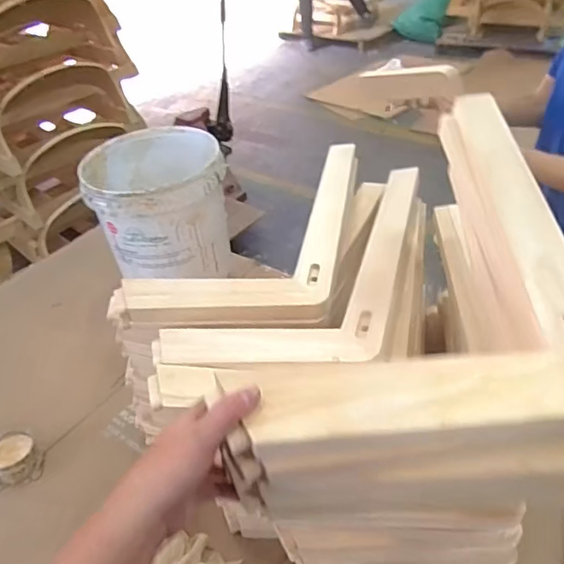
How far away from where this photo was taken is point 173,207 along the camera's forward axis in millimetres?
1065

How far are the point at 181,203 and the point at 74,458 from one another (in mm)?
536

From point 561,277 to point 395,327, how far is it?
0.245 metres

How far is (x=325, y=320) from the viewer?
28.67 inches

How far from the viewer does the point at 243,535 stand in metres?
0.859

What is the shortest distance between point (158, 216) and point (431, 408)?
2.613 feet

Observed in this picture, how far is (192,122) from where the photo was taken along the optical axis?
2.617 m

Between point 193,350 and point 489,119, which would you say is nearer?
point 489,119

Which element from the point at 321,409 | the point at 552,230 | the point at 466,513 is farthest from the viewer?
the point at 466,513

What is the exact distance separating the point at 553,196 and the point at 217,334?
77.5cm

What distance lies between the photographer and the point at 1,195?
1.931 m

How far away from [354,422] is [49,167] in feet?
5.939

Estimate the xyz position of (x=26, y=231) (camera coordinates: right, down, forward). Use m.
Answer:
(-0.999, -0.199, 2.054)

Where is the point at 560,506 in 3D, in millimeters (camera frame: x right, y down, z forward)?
(426, 343, 838)

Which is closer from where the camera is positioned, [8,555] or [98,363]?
[8,555]

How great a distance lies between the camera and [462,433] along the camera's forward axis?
37.7cm

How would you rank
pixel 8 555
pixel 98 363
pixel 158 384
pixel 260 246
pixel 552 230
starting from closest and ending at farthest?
pixel 552 230
pixel 158 384
pixel 8 555
pixel 98 363
pixel 260 246

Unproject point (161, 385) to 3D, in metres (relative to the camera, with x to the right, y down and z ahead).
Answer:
(-0.151, 0.129, 0.664)

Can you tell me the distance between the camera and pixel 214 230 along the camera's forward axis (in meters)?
1.173

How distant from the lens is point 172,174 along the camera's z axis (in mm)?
1314

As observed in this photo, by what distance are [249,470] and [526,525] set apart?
0.623 meters

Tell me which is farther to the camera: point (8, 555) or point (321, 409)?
point (8, 555)

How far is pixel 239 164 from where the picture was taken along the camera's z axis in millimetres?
2863
